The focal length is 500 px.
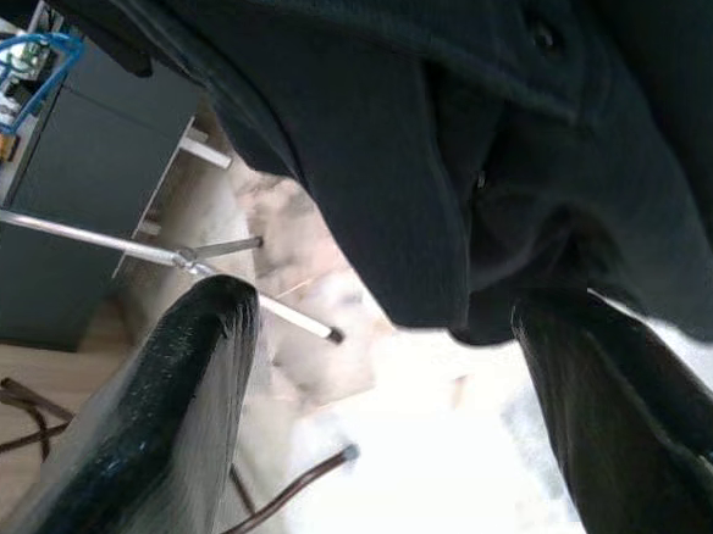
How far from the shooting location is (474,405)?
2.706 ft

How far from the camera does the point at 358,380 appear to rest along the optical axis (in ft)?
3.161

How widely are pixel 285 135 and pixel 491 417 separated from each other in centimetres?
78.2

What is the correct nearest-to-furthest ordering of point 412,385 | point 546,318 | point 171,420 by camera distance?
point 171,420, point 546,318, point 412,385

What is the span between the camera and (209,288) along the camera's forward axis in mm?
86

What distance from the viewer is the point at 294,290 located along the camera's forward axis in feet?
3.776

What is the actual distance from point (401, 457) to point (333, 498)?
0.172 metres

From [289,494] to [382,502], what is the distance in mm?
165

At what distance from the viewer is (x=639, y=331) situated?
0.073m

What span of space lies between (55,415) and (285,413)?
45.2cm

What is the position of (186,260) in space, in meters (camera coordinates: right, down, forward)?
(-0.331, -0.013, 0.956)

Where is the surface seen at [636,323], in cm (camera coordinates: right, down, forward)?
(4.2, 0.9, 7.4)

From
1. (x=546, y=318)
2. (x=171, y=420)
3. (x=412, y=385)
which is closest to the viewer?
(x=171, y=420)

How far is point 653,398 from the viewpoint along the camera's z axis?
0.203 feet

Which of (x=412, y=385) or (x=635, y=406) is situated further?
(x=412, y=385)

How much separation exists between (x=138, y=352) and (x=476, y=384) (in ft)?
2.683

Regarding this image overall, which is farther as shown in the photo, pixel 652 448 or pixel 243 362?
pixel 243 362

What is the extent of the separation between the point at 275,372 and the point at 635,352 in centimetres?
110.0

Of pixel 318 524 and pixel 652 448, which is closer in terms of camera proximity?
pixel 652 448

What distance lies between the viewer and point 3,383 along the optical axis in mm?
898

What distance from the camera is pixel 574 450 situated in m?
0.079

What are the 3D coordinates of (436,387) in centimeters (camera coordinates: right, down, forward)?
(14.0, 21.1, 86.4)

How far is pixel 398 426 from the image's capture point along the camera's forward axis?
2.914 feet
